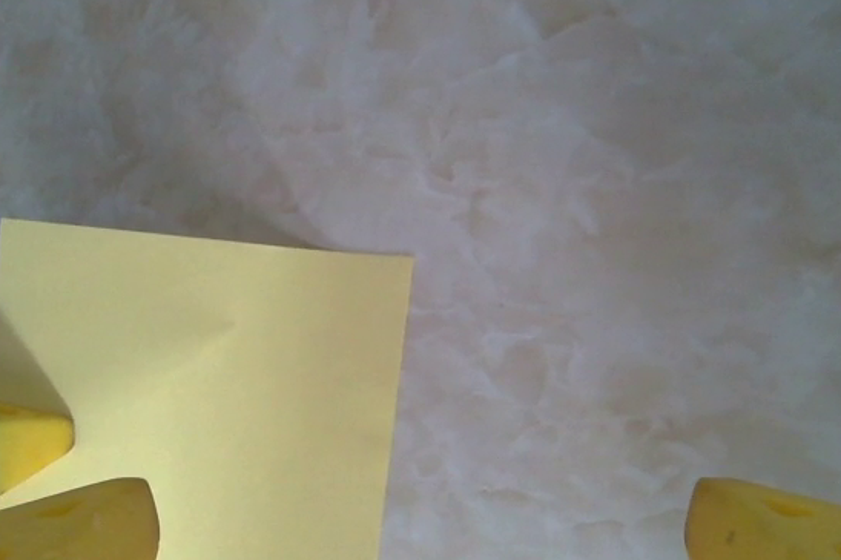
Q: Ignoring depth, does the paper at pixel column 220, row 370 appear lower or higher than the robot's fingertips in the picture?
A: higher
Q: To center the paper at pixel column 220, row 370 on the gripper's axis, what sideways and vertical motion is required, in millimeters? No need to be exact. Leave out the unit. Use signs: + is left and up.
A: (97, -94)
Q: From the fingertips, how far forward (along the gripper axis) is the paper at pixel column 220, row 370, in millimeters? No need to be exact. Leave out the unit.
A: 177
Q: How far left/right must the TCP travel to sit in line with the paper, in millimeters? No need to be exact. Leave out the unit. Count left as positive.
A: 97
